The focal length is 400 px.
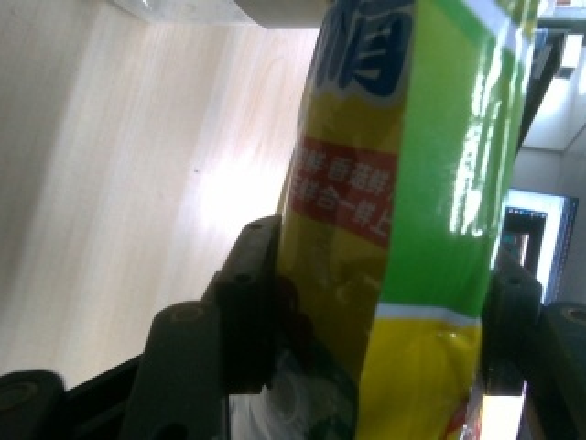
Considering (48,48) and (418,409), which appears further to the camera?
(48,48)

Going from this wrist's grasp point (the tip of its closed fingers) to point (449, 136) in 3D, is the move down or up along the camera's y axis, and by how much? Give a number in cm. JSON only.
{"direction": "up", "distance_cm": 1.8}

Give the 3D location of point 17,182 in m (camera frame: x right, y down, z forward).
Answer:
(-0.106, -0.015, 0.161)

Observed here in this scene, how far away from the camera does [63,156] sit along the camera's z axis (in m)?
0.175

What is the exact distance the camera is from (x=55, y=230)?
18.0cm

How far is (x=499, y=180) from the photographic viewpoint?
58mm

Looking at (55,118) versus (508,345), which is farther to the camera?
(55,118)

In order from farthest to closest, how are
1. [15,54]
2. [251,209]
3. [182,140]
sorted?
[251,209], [182,140], [15,54]

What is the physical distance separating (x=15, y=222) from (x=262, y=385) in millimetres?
138

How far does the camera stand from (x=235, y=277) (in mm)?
77

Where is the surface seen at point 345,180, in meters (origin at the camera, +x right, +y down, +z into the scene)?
(0.008, -0.006, 0.063)

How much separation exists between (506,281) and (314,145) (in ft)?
0.143

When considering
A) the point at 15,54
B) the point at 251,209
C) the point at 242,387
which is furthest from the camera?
the point at 251,209

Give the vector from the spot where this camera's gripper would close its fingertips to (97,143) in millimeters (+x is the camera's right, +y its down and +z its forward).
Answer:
(-106, -41, 77)

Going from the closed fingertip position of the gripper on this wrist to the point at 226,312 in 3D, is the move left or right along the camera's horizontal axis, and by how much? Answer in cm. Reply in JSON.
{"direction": "left", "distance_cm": 2.9}

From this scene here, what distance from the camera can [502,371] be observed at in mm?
72

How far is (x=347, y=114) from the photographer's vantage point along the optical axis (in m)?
0.062

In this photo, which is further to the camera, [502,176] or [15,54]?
[15,54]

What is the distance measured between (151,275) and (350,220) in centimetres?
20.1

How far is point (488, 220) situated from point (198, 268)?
24.1 centimetres

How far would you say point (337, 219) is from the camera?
0.064 meters

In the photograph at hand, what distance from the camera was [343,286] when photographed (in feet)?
0.207

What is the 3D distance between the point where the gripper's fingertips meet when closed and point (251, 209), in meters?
0.223

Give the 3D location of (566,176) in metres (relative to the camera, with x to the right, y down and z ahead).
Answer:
(2.518, -0.396, 3.465)

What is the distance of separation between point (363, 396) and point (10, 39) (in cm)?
16.9

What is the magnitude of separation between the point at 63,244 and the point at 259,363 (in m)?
0.145

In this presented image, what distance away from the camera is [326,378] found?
0.066m
